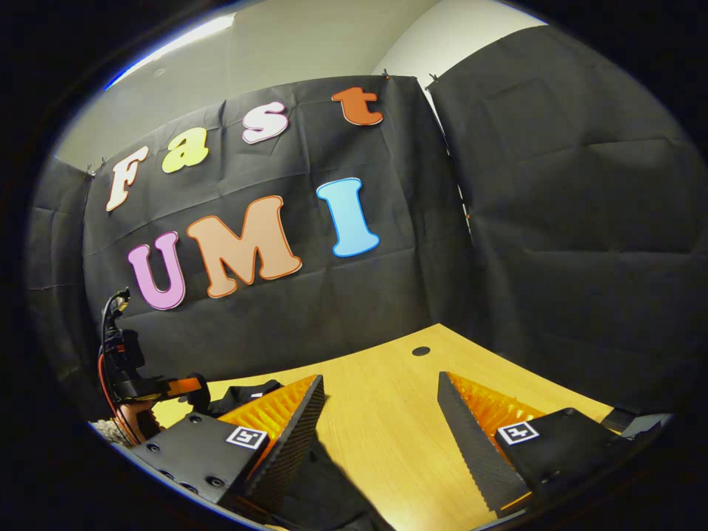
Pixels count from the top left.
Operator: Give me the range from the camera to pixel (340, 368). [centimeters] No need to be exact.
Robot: 67 cm
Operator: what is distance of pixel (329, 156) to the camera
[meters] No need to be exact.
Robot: 0.83 m
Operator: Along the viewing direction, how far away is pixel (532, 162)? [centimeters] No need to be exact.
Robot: 58 cm
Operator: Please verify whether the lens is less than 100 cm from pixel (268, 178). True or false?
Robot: true
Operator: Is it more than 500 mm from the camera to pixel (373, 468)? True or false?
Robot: false
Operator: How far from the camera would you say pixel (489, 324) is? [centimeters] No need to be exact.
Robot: 95 cm
